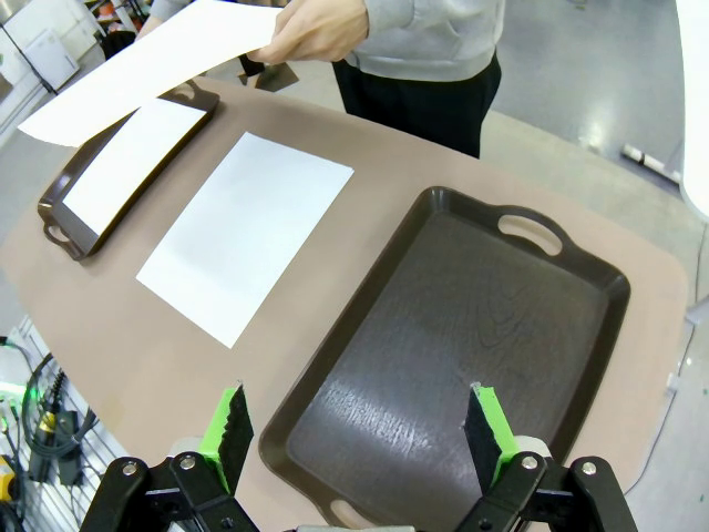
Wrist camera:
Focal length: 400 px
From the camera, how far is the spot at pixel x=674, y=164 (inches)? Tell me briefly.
The distance from the camera to the spot at pixel x=674, y=164 is 55.9 inches.
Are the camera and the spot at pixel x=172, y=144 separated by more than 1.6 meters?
No
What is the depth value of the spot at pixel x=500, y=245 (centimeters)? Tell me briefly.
The distance from the camera to the spot at pixel x=500, y=245 is 46.4 centimeters.
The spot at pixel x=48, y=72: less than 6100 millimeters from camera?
Yes
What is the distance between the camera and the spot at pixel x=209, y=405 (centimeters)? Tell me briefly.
The spot at pixel x=209, y=405 has a depth from the camera of 44.5 centimeters.
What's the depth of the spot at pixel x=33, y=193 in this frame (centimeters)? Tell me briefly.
Measured from the camera, the spot at pixel x=33, y=193 is 209.6 centimeters away.
